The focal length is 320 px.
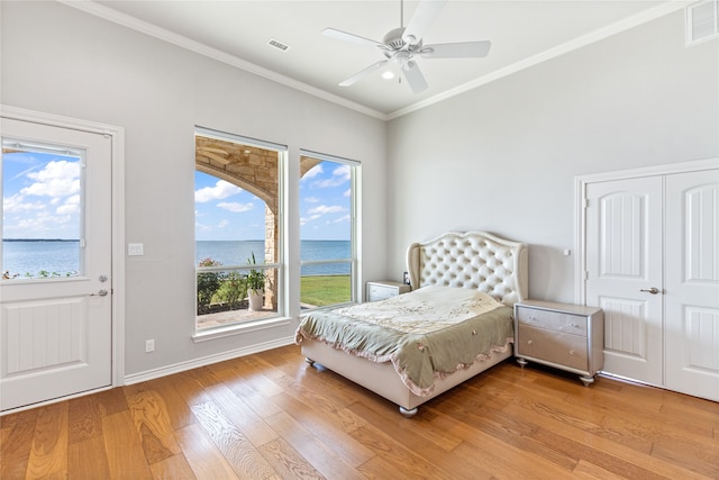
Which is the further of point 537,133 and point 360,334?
point 537,133

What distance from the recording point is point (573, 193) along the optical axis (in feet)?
11.2

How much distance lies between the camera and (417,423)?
2391 millimetres

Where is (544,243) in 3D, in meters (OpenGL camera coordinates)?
(2.12, -0.04, -3.65)

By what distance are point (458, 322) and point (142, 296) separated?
310 centimetres

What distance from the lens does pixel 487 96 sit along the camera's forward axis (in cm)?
414

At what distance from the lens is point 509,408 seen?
8.48ft

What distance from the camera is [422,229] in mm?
4930

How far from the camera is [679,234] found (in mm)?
2816

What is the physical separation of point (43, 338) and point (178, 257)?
1187mm

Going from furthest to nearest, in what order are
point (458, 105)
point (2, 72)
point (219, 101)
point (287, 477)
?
1. point (458, 105)
2. point (219, 101)
3. point (2, 72)
4. point (287, 477)

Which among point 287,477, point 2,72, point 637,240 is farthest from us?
point 637,240

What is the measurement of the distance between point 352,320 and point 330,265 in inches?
70.4

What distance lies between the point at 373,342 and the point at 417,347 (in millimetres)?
393

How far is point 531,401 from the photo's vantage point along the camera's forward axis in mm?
2697

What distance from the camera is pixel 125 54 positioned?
3027 millimetres

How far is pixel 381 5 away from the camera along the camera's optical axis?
280cm

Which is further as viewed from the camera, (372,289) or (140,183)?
(372,289)

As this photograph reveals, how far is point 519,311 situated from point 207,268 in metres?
3.49

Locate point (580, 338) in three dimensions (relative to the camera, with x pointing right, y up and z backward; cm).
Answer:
(209, -94, -301)

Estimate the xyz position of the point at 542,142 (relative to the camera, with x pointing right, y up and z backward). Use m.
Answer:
(2.11, 1.13, -3.67)

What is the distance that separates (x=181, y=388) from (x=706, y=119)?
5200 mm
